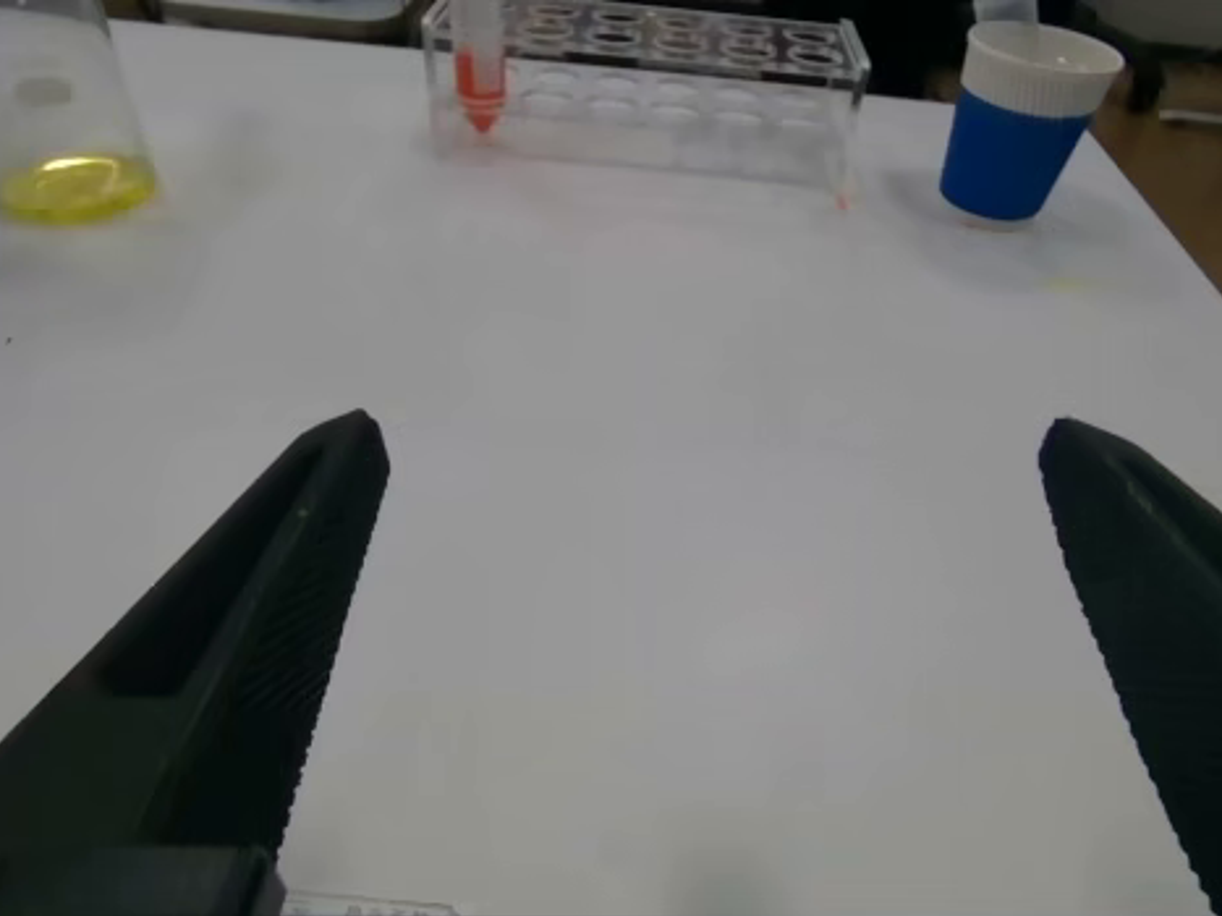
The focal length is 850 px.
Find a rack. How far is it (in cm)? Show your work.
Location: (658, 64)
Edge pixels: (423, 49), (857, 116)
Apparent size = √((857 − 423)² + (116 − 49)²) = 439 px
True size ≈ 24.9 cm
Distance from the camera = focal length × true size ÷ apparent size = 850 × 24.9 ÷ 439 = 48.2 cm
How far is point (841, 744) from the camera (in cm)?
24.8
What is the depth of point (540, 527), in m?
0.298
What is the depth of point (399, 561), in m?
0.282
